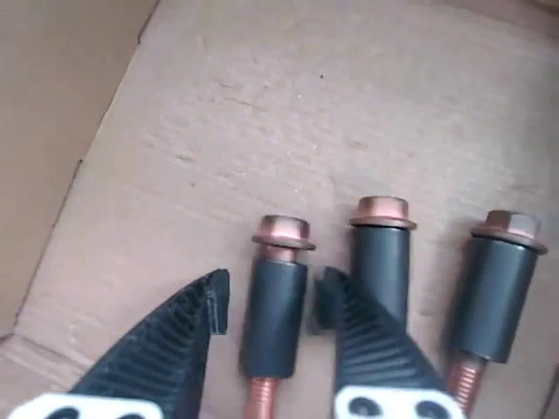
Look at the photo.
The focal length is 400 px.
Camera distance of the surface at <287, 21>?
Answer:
6.4 in
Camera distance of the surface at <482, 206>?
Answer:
5.7 in
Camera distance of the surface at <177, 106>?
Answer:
6.4 in
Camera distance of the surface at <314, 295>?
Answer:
5.7 in
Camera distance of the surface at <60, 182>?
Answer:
6.1 in
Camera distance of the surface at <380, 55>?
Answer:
6.2 in
